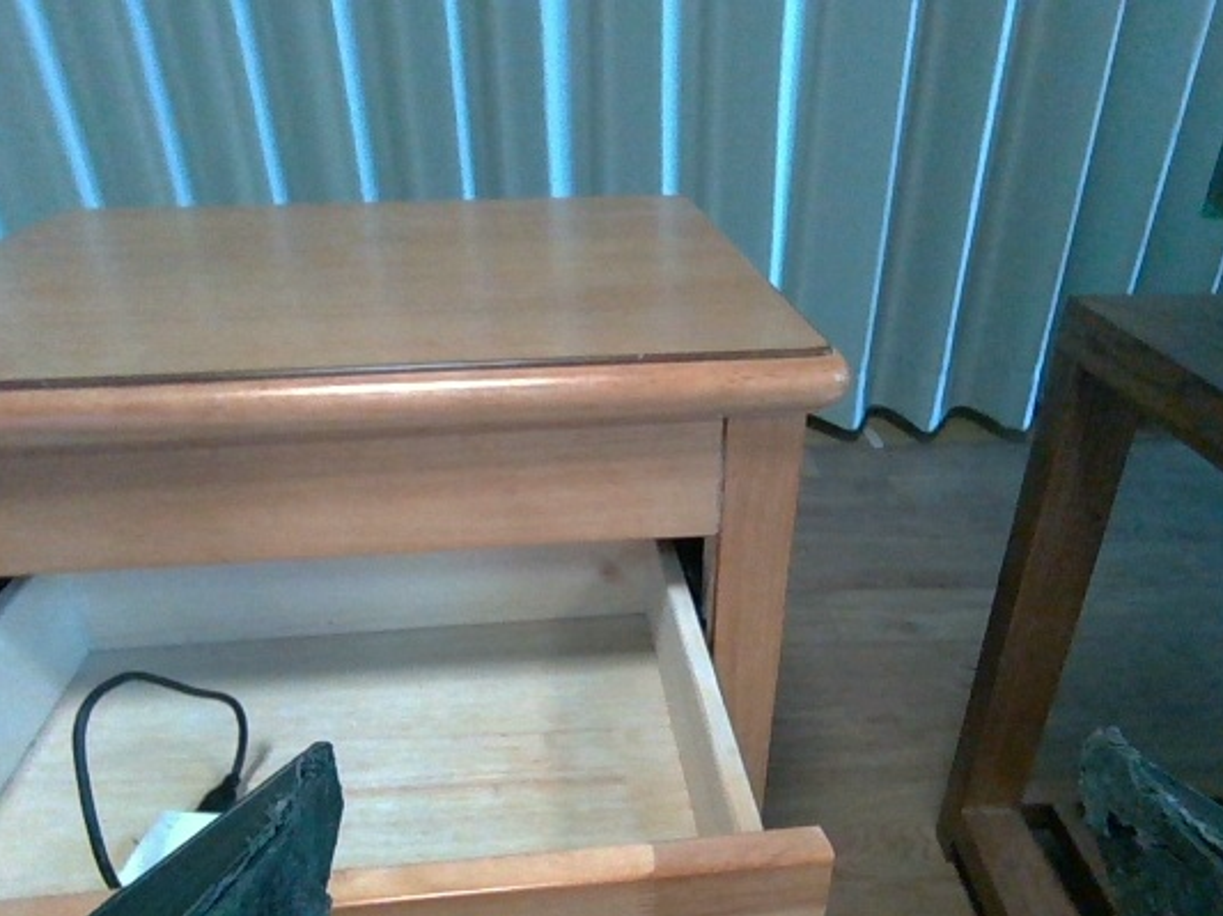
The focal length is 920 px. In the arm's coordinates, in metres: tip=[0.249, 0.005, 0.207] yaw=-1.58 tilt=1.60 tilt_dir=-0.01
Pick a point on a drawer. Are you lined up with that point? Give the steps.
Drawer: at (682, 669)
Spot straight below the gripper: below the picture
Gap right in the picture ≈ 0.013 m
Gap up in the picture ≈ 0.275 m
Picture right, in the arm's axes = (cos(yaw), sin(yaw)) = (cos(-1.58), sin(-1.58)) = (-0.009, -1.000)
Picture up, in the arm's axes = (-sin(yaw), cos(yaw)) = (1.000, -0.009)
Move = gap right · picture right + gap up · picture up = 0.013 · (-0.009, -1.000) + 0.275 · (1.000, -0.009) = (0.275, -0.015) m
Goal = tip + move = (0.249, 0.005) + (0.275, -0.015) = (0.524, -0.010) m
Length of the move = √(0.275² + (-0.015)²) = 0.275 m
Lined up (within 0.02 m)? 0.275 ≥ 0.02, so no
